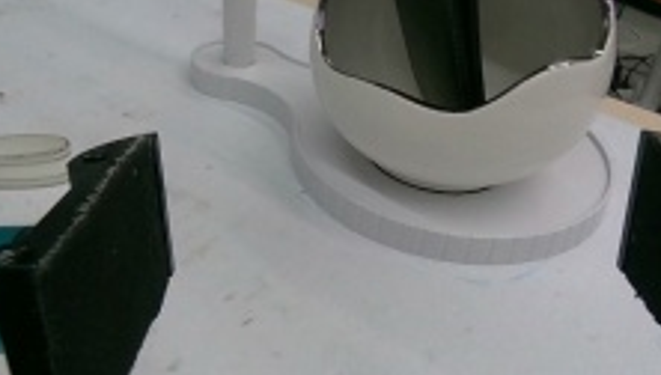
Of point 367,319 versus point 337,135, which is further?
point 337,135

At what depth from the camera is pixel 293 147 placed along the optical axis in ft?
1.086

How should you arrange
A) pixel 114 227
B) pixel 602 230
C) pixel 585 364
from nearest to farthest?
pixel 114 227, pixel 585 364, pixel 602 230

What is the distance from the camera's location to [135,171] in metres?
0.101

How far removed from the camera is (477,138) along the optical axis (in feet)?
0.825

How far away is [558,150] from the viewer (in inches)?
10.56

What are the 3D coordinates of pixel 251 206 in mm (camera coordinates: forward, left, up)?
(303, 37, -9)

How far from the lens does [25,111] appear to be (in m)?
0.356

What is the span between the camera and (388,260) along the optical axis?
279 millimetres

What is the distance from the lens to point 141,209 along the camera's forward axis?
103 millimetres

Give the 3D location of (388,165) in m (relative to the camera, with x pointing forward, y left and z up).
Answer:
(0.284, -0.026, 0.010)

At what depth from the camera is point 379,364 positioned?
0.762 ft

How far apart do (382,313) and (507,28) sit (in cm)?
16.0

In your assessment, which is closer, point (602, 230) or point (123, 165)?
point (123, 165)

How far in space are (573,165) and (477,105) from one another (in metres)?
0.111

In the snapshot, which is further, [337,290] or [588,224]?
[588,224]

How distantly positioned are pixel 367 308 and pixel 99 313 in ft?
0.583

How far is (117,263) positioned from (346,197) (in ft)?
0.672

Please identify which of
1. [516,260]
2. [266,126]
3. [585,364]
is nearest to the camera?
[585,364]

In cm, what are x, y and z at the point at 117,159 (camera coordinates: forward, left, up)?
(9.8, 3.2, 0.4)

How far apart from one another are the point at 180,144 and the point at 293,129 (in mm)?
60

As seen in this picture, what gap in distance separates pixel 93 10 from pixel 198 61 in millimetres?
138

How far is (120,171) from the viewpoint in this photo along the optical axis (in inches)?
3.75
